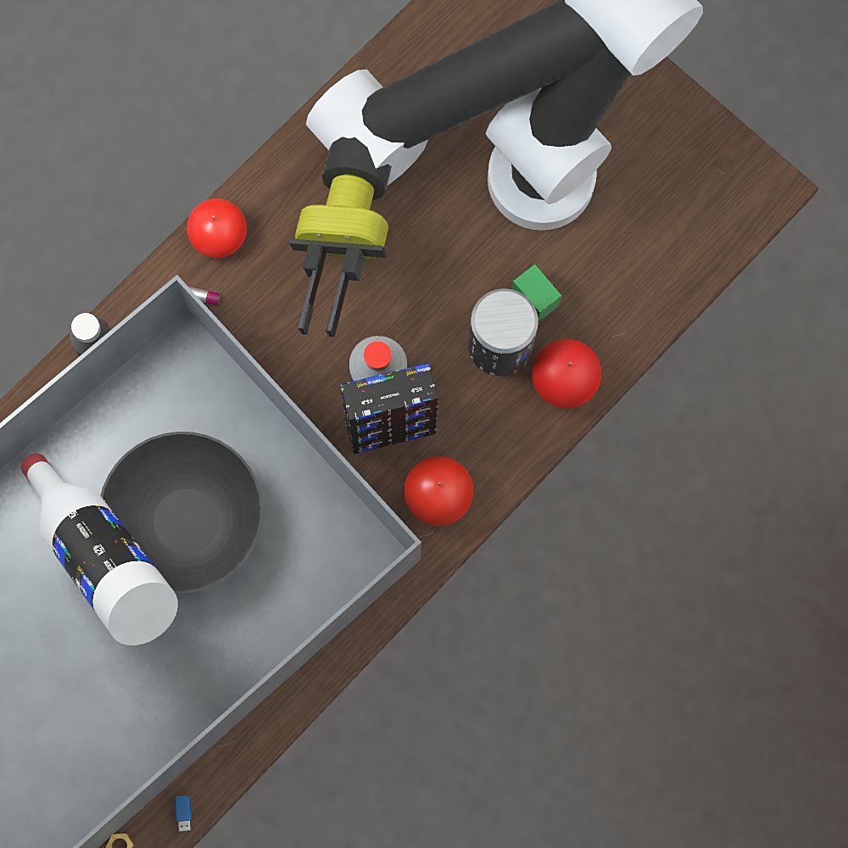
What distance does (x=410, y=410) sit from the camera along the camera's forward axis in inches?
81.48

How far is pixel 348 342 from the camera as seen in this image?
2.239 metres

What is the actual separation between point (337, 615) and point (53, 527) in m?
0.313

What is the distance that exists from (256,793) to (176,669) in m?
0.787

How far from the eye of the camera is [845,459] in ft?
9.869

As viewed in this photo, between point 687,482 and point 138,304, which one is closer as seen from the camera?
point 138,304

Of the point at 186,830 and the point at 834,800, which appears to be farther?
the point at 834,800

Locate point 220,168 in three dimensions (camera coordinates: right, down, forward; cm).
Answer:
(-32.5, -40.9, 310.4)

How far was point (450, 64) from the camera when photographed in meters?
2.085

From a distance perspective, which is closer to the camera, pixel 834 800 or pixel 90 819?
pixel 90 819

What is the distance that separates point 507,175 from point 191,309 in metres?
0.397

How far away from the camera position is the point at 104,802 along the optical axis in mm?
2117

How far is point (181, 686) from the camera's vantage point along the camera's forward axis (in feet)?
7.040

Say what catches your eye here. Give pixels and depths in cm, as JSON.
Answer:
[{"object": "bottle", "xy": [102, 557], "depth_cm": 198.1}, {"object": "plug", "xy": [183, 812], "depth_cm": 210.7}]

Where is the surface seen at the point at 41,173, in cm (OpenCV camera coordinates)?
(-61.0, -40.0, 310.0)

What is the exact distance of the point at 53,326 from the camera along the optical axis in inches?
119.81

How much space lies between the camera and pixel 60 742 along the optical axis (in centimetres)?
213.1

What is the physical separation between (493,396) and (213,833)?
3.241 feet
